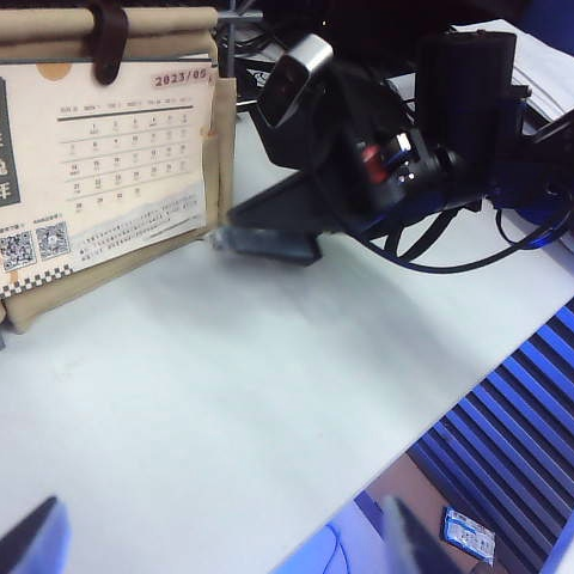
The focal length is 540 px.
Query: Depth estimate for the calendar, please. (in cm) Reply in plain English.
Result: The depth is 29.8 cm.
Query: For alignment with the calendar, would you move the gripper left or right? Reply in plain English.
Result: Left, I think.
